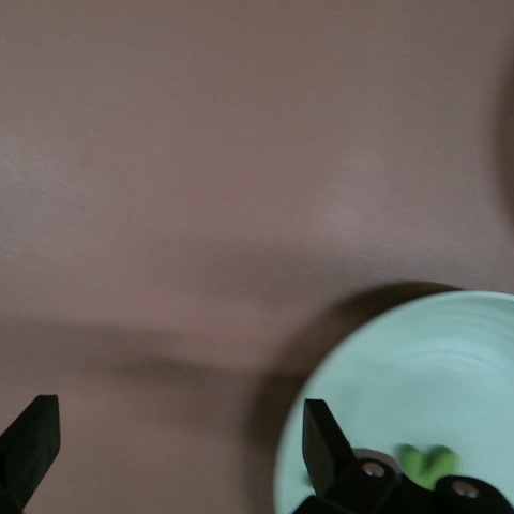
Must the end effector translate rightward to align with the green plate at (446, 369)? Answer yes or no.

yes

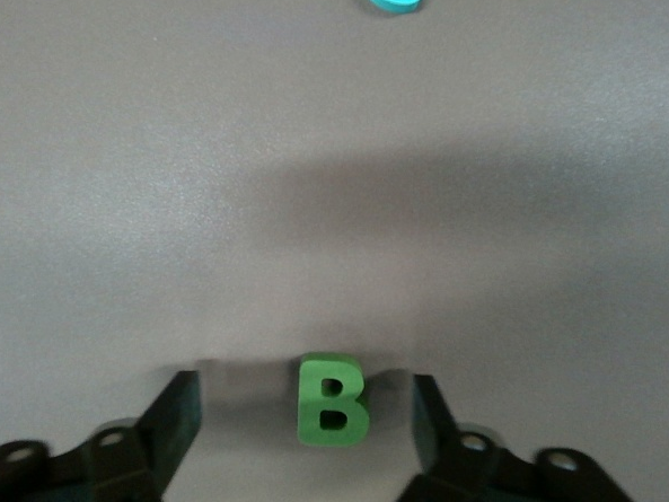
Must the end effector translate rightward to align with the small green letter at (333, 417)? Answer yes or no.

yes

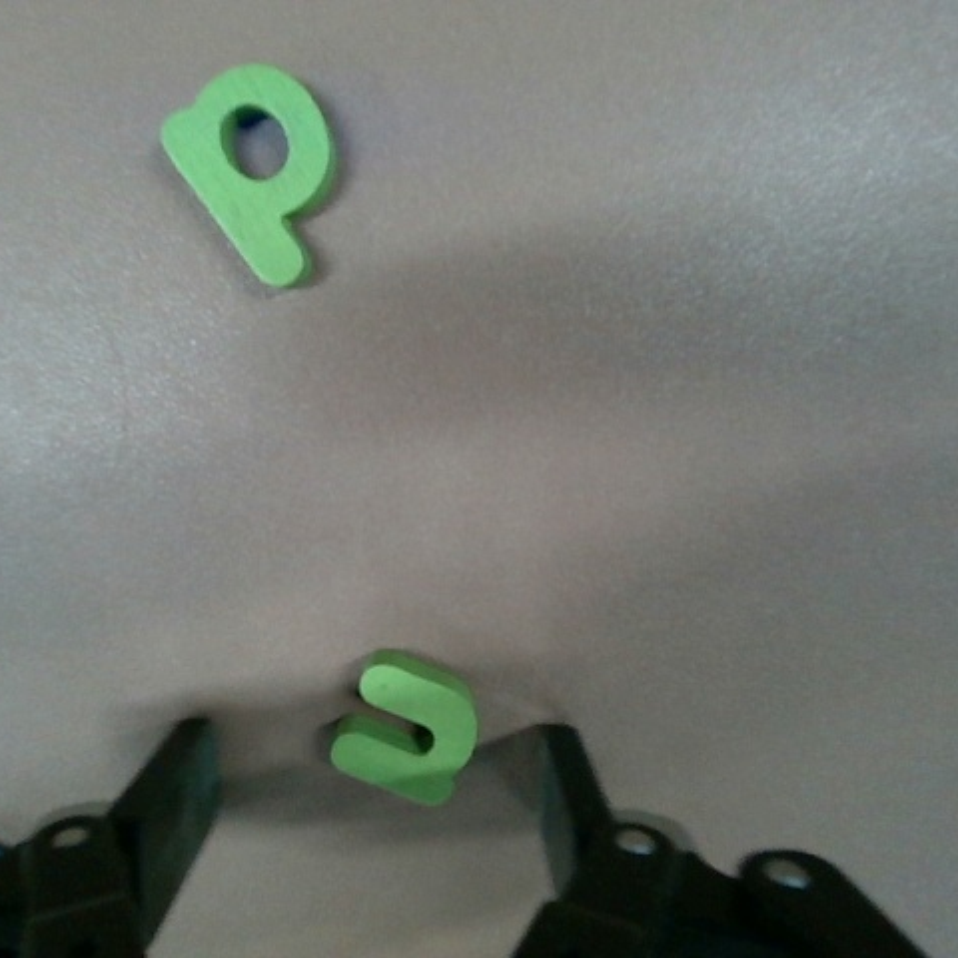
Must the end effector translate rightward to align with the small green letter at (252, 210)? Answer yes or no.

no

